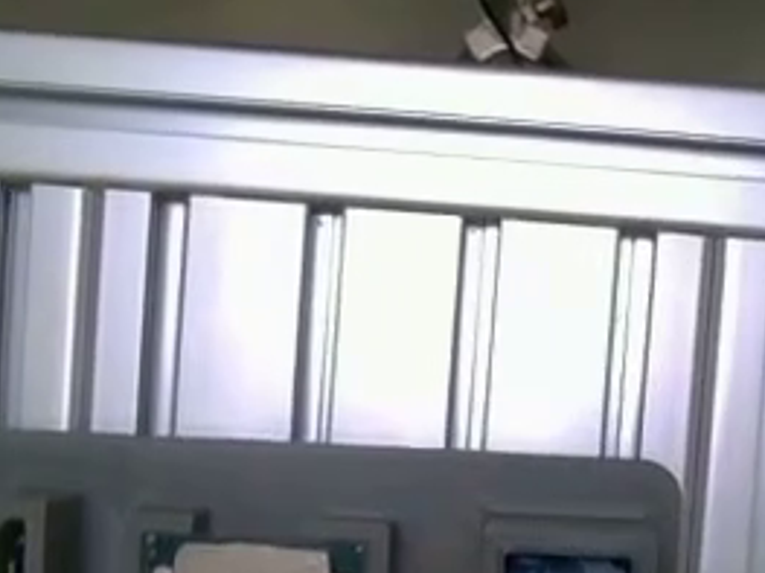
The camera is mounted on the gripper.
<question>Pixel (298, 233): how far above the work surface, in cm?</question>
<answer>It's 0.0 centimetres up.</answer>
